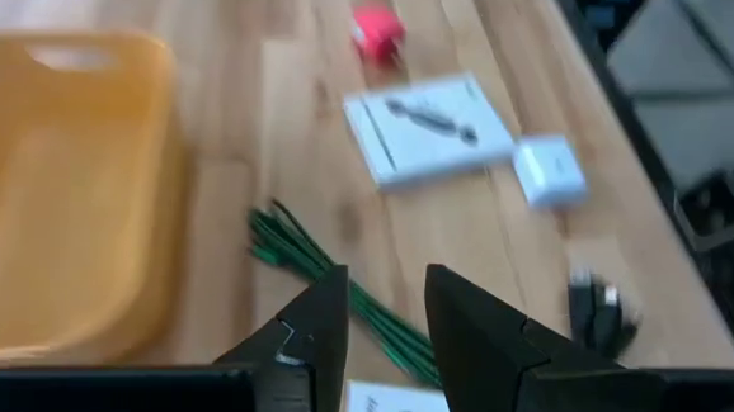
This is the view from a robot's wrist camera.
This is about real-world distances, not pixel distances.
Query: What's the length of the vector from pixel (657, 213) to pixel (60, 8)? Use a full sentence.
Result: Pixel (60, 8) lies at a distance from pixel (657, 213) of about 22.7 inches.
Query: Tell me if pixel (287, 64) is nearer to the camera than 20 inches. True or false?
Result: True.
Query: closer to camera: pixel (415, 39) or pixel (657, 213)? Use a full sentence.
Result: Between pixel (657, 213) and pixel (415, 39), the nearer to the camera turns out to be pixel (657, 213).
